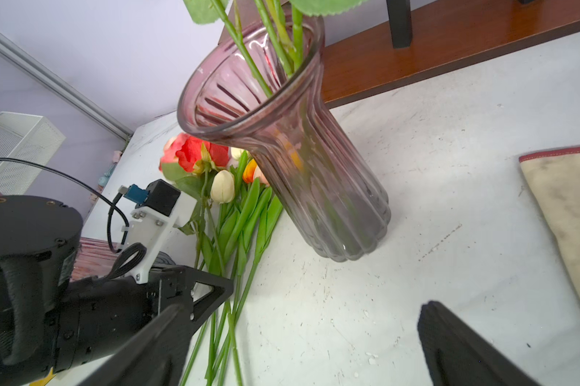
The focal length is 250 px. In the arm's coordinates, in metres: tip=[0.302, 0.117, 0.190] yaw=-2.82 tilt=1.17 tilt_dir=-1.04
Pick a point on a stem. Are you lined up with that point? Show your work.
Stem: at (236, 36)
Where the gripper would land if lowered straight down: (388, 353)
Error right in the image ≈ -0.028 m
Error up in the image ≈ 0.150 m
Image right, in the arm's axes = (cos(yaw), sin(yaw)) = (cos(-2.82), sin(-2.82)) = (-0.949, -0.316)
Image up, in the arm's axes = (-sin(yaw), cos(yaw)) = (0.316, -0.949)
Move = error right * image right + error up * image up = -0.028 * (-0.949, -0.316) + 0.150 * (0.316, -0.949) = (0.074, -0.134) m
Target = tip + move = (0.302, 0.117) + (0.074, -0.134) = (0.376, -0.017) m
Length of the move = sqrt(0.074^2 + (-0.134)^2) = 0.153 m
Lined up (within 0.02 m)? 0.153 >= 0.02, so no
